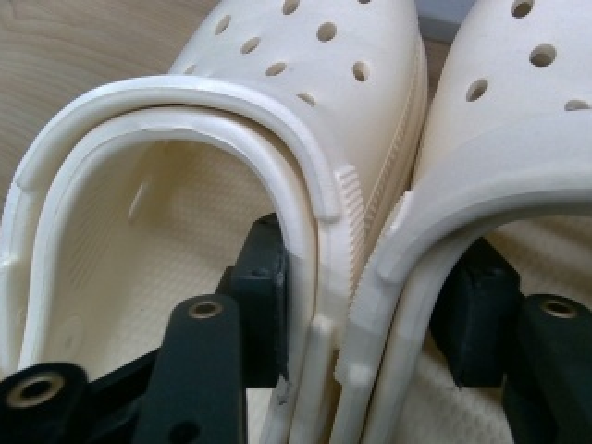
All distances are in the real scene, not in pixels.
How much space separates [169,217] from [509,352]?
0.470ft

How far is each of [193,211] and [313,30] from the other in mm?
95

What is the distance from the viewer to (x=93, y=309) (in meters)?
0.136

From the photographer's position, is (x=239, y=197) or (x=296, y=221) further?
(x=239, y=197)

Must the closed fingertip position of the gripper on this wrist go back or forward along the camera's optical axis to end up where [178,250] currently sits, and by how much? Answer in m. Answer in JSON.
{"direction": "forward", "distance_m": 0.061}

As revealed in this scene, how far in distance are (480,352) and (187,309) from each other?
5.3 centimetres

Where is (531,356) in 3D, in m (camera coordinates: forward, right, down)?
(0.060, 0.037, 0.021)

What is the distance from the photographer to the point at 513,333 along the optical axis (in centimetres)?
7.1

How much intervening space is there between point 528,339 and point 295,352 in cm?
4.0

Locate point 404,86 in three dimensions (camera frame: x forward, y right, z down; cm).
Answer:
(11.5, 3.1, -4.0)

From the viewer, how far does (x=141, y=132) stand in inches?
3.29

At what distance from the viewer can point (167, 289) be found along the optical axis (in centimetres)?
16.7

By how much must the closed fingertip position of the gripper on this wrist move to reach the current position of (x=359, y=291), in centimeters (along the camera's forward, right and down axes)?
(-4.2, -0.6, 0.6)

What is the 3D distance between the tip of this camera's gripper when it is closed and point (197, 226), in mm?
87

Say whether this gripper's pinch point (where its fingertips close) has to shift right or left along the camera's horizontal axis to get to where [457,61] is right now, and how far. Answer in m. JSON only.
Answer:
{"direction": "right", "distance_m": 0.030}

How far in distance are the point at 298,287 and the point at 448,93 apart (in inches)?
2.79

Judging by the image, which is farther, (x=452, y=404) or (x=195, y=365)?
(x=452, y=404)

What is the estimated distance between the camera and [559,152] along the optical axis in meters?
0.046

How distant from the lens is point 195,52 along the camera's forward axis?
0.136 metres

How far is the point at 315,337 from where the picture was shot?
6.9cm

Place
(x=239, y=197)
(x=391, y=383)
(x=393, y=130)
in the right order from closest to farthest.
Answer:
(x=391, y=383) → (x=393, y=130) → (x=239, y=197)

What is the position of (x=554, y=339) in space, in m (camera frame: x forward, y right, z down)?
(0.058, 0.039, 0.018)

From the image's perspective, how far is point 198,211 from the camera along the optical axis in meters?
0.177

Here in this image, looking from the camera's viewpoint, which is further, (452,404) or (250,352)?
(452,404)

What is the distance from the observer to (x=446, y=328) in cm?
8.0

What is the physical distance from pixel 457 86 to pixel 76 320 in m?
0.129

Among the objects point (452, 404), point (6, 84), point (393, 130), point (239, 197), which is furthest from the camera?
point (6, 84)
